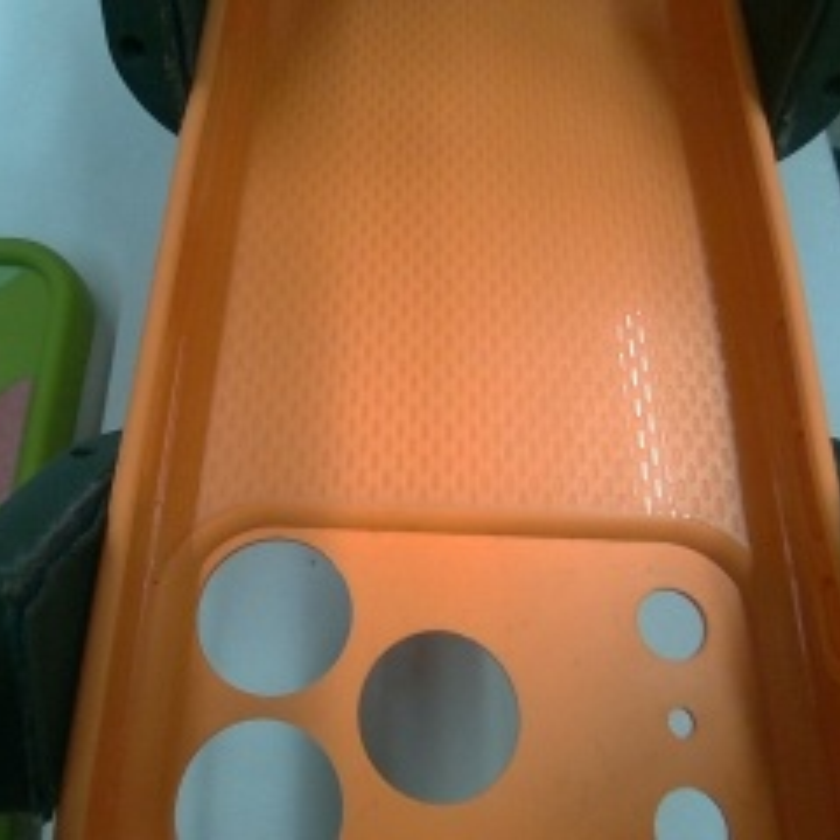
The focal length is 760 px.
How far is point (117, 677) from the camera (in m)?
0.070
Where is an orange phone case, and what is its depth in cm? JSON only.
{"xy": [474, 330], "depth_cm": 9.0}
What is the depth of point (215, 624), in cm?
14.8
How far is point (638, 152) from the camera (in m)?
0.100
